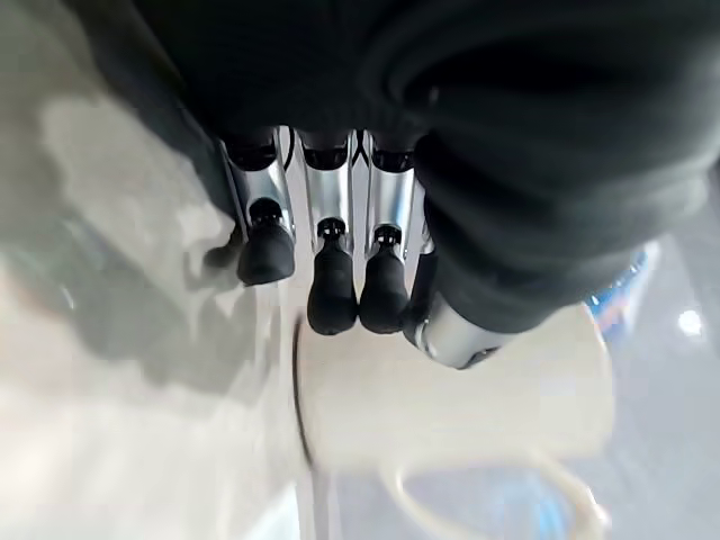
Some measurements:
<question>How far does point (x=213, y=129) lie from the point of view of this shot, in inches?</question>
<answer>It's about 3.8 inches away.</answer>
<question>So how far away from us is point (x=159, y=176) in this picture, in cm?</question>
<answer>Approximately 7.9 centimeters.</answer>
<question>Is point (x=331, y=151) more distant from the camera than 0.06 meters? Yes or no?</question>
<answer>yes</answer>
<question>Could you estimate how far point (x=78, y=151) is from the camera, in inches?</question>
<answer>Around 2.3 inches.</answer>
